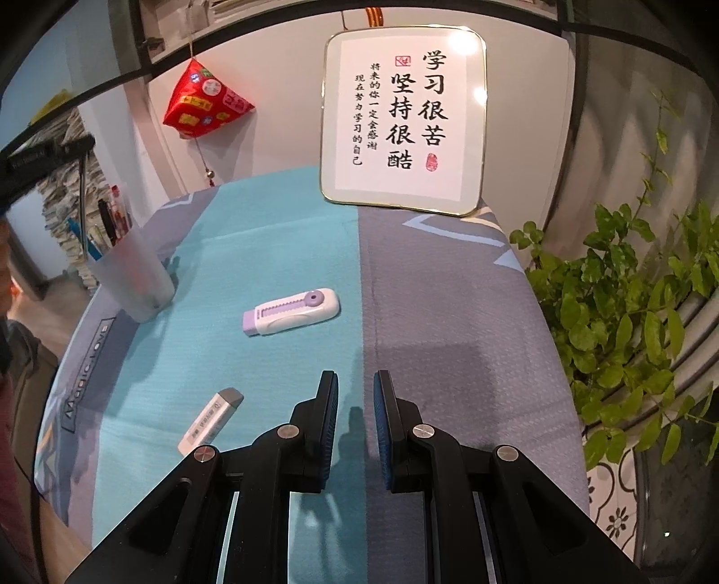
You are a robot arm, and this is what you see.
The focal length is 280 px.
(1) How far off is the white eraser at <210, 421> from whoever took this picture? [centimetres]
Solution: 16.1
(2) Which one is more in the foreground, point <515, 165> or point <168, 287>?
Solution: point <168, 287>
(3) the framed calligraphy sign at <405, 117> further than 10 centimeters from cam
Reply YES or NO.
Solution: YES.
(4) Checking: how far is point <179, 310> from my camera right now? [centimetres]
Solution: 24.7
